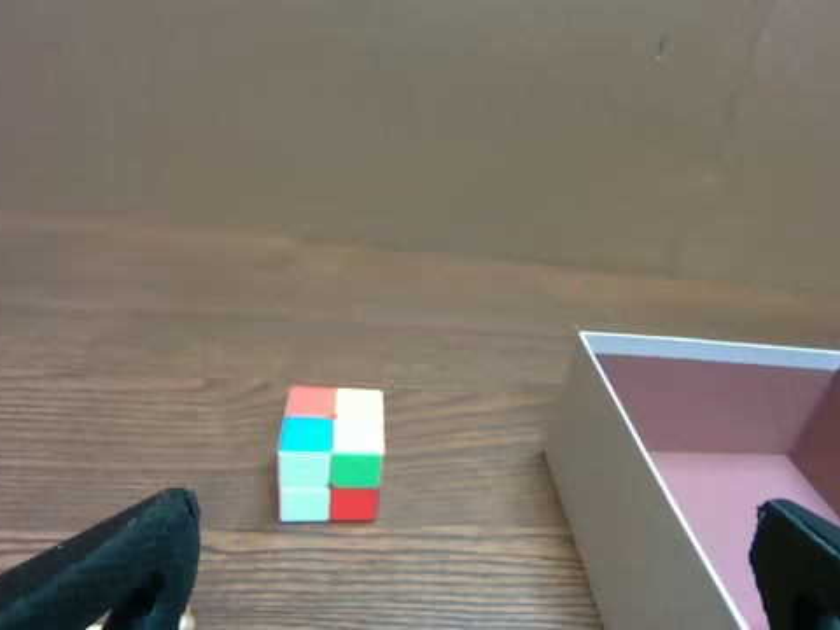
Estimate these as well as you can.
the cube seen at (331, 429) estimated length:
3 inches
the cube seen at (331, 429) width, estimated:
2 inches
